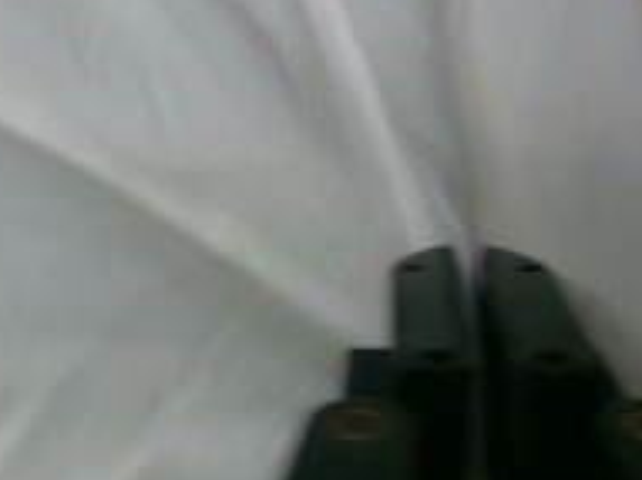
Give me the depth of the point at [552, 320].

About 3.4 in

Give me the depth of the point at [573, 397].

About 3.0 in

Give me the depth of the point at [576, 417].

About 3.0 in

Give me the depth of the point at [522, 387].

About 3.0 in

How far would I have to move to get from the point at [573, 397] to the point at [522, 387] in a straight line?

About 0.2 in

